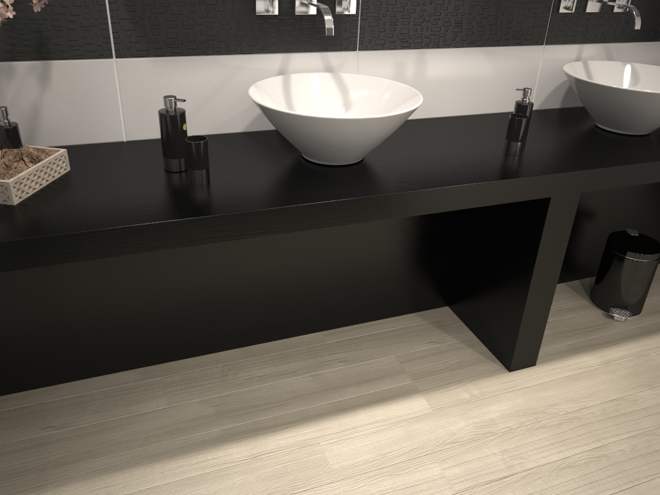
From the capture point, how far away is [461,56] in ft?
7.54

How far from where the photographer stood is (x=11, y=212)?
4.82 feet

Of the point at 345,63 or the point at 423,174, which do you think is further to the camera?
the point at 345,63

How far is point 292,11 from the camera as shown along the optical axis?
6.50 feet

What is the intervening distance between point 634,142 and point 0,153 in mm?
2167

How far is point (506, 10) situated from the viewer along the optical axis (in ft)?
7.47

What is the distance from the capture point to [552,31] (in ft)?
7.86

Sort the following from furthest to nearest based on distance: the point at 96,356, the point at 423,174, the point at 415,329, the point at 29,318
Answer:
the point at 415,329
the point at 96,356
the point at 29,318
the point at 423,174

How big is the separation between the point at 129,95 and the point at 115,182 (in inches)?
16.1

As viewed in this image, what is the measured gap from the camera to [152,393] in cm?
208

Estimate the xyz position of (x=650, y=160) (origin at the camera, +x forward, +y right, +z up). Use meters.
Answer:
(2.01, 1.12, 0.24)

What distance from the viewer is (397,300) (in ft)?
8.27

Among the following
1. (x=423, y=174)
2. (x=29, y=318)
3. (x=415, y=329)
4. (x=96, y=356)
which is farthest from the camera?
(x=415, y=329)

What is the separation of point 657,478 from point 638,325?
2.92 feet

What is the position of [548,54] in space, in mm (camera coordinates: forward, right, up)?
(2441, 932, 745)

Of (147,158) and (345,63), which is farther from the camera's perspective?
(345,63)

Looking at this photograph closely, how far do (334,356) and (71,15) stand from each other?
5.01 feet

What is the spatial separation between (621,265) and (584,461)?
3.22ft

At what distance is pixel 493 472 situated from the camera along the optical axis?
1.83 meters

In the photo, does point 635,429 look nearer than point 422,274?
Yes

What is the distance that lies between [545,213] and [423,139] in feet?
1.67

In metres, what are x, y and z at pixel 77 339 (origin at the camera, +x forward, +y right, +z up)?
(2.05, -0.91, -0.40)

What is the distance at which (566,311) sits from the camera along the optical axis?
8.68 ft
